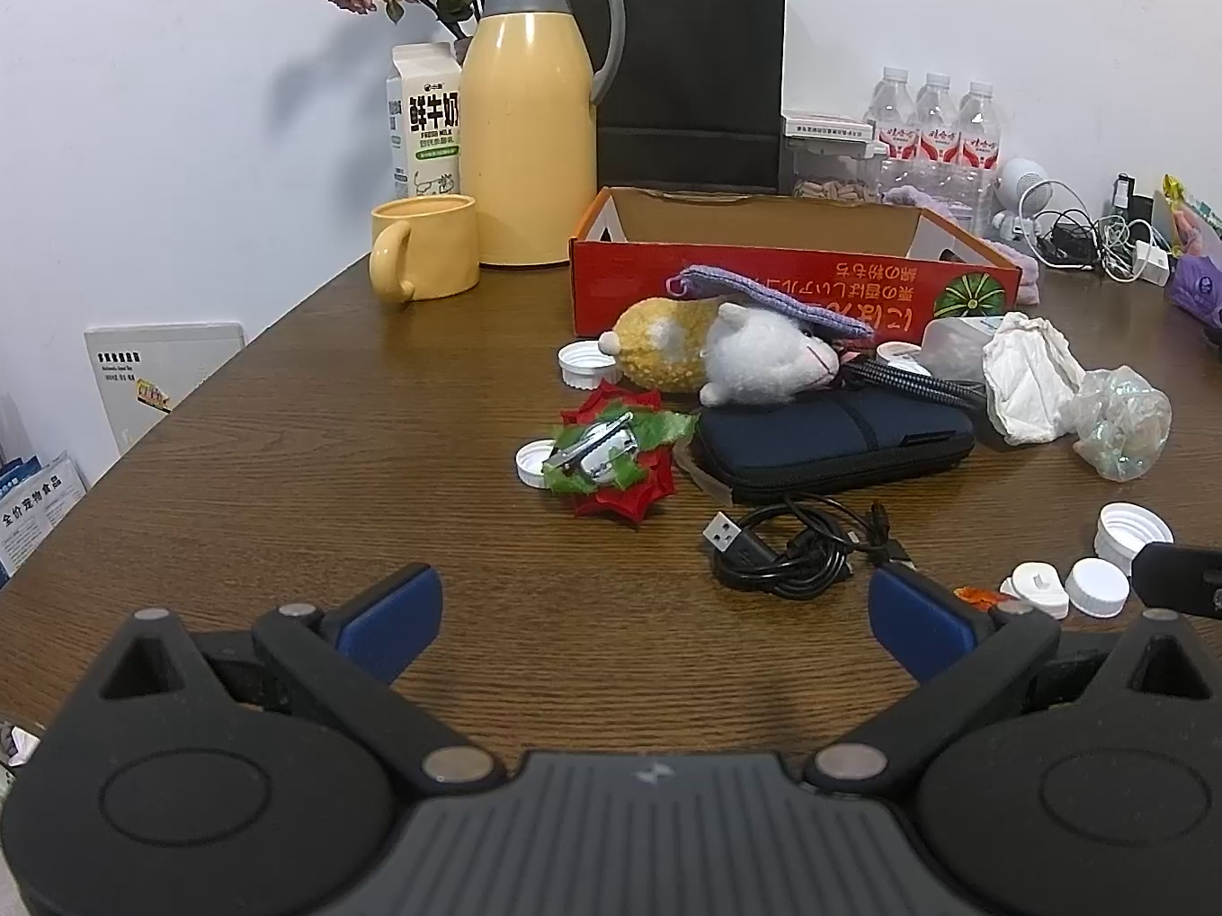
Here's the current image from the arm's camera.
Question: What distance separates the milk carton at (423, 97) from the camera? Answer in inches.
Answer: 25.3 inches.

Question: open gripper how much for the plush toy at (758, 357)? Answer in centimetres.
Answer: 4.4 centimetres.

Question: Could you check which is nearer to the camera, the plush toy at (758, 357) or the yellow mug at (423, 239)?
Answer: The plush toy.

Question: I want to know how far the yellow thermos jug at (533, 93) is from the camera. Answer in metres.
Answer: 0.563 metres.

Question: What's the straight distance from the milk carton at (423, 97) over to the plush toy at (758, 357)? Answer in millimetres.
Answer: 549 millimetres.

